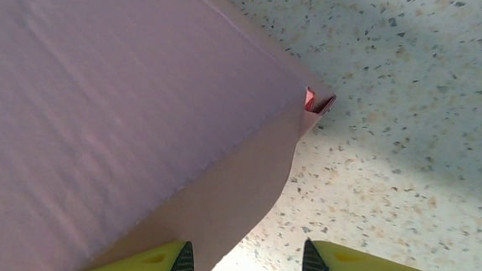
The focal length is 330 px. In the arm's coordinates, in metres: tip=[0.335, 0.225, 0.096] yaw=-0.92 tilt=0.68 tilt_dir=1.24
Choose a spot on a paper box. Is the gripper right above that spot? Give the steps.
Paper box: at (142, 117)
Spot straight below the gripper: (315, 215)
Error right in the image ≈ -0.022 m
Error up in the image ≈ 0.039 m
Image right, in the arm's axes = (cos(yaw), sin(yaw)) = (cos(-0.92), sin(-0.92)) = (0.606, -0.796)
Image up, in the arm's axes = (-sin(yaw), cos(yaw)) = (0.796, 0.606)
Move = error right × image right + error up × image up = -0.022 × (0.606, -0.796) + 0.039 × (0.796, 0.606) = (0.018, 0.041) m
Target = tip + move = (0.335, 0.225) + (0.018, 0.041) = (0.353, 0.266) m
Distance to move = √(0.018² + 0.041²) = 0.045 m
Lined up (within 0.02 m)? 0.045 ≥ 0.02, so no
